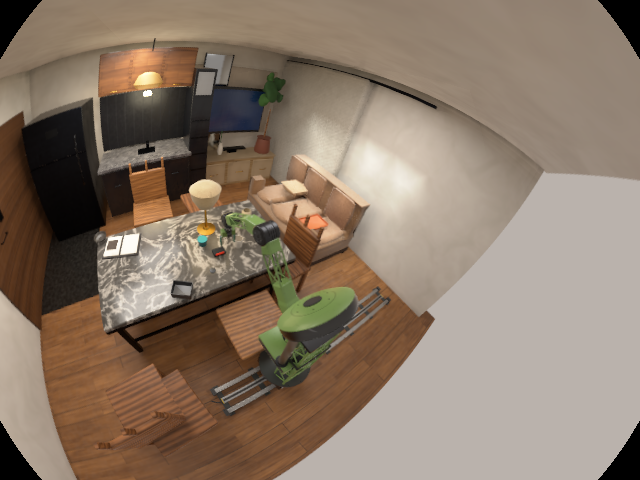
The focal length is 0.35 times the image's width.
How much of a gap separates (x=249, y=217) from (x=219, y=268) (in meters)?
0.803

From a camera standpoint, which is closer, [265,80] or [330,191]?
[330,191]

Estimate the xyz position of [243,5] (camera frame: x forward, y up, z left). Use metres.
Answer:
(0.609, 1.177, 0.384)

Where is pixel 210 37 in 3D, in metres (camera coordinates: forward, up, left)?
(1.735, 2.598, 1.405)

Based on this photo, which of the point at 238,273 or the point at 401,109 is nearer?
the point at 238,273

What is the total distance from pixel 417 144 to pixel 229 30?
247.2cm

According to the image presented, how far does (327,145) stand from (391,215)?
1485 mm

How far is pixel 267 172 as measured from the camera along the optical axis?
4.483 meters

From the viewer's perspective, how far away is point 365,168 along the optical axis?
307.7cm

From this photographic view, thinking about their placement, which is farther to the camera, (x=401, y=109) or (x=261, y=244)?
(x=401, y=109)

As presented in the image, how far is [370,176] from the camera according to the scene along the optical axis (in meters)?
3.056

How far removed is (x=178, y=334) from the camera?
1.847 meters

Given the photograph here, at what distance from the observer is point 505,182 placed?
1.740m

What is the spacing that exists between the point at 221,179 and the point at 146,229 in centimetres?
230.1

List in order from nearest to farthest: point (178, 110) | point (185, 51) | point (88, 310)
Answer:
point (88, 310) < point (185, 51) < point (178, 110)

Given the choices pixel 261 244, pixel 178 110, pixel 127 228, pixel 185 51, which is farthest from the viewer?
pixel 178 110

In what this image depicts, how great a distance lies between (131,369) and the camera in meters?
1.347

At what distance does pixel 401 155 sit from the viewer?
2.606m

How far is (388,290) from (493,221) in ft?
6.145

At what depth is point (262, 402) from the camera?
1.661 m

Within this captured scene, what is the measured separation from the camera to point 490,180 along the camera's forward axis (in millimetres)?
1868

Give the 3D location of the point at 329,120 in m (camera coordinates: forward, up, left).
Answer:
(3.106, 1.862, -0.148)

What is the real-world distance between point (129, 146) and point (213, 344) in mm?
3499
